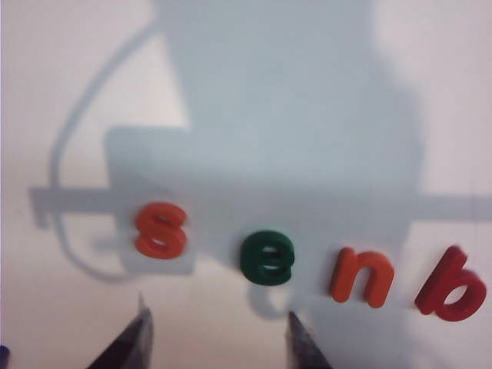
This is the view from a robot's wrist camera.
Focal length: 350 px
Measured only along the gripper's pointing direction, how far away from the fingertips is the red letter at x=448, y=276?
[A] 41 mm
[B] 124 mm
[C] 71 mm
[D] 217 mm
A
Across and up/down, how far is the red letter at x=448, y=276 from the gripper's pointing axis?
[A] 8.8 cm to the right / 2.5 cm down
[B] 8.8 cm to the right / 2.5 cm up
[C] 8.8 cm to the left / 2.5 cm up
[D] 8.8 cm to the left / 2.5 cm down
A
